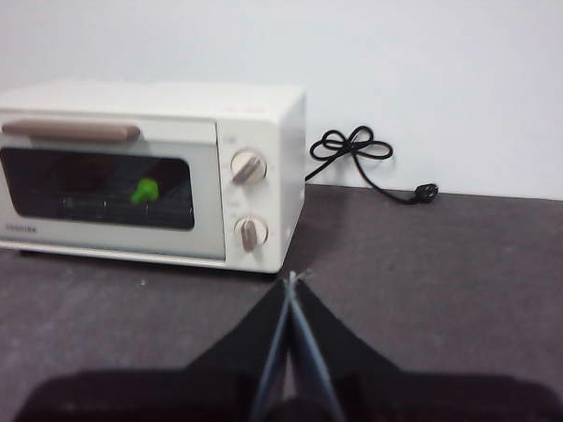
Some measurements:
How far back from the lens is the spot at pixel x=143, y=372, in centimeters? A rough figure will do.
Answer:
6 centimeters
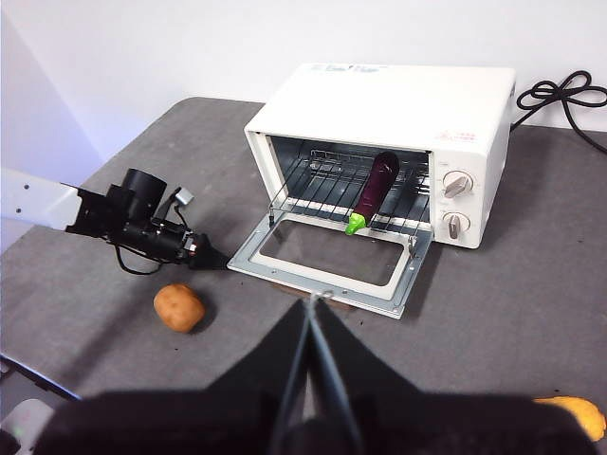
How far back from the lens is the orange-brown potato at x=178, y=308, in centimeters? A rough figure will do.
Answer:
63 centimeters
